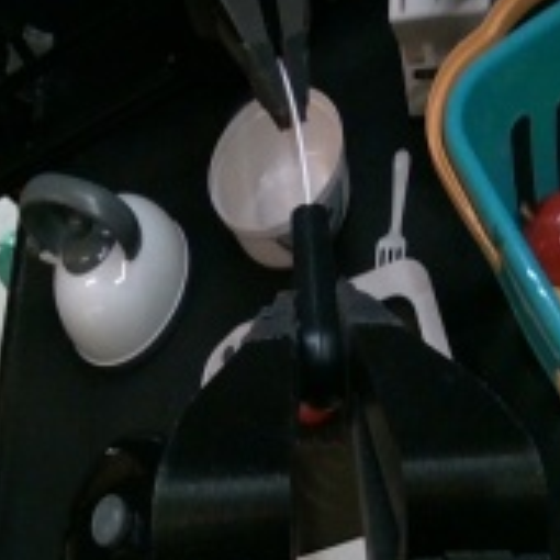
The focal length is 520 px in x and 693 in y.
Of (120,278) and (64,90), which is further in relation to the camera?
(64,90)

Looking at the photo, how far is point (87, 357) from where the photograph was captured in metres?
0.45

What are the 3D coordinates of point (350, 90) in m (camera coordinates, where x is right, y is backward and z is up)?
(0.071, -0.512, 0.142)

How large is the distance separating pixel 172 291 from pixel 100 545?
0.16 metres

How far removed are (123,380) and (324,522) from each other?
0.21 m

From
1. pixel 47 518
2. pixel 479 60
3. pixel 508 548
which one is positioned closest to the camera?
pixel 508 548

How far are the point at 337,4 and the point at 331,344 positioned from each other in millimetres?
532

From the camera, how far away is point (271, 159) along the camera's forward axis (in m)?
0.46

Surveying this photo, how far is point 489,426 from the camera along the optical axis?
7.8 centimetres

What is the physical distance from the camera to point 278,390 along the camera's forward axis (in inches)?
3.68

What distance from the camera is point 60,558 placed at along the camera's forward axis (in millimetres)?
379

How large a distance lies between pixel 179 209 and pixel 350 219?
0.570ft

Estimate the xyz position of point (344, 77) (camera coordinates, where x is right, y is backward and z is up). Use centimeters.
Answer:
(6.6, -52.4, 15.6)

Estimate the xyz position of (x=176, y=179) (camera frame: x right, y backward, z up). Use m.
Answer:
(-0.106, -0.532, 0.078)

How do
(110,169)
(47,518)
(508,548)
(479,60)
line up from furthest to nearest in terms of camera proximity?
(110,169) → (47,518) → (479,60) → (508,548)

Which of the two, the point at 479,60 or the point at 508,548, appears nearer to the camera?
the point at 508,548

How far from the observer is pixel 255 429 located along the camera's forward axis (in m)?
0.08

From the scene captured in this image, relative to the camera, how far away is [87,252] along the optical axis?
16.36 inches

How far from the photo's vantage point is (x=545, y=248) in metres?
0.34

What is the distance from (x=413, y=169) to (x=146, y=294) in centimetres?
24.0

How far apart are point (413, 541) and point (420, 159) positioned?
0.40 metres

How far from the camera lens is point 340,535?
314mm

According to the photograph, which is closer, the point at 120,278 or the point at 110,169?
the point at 120,278
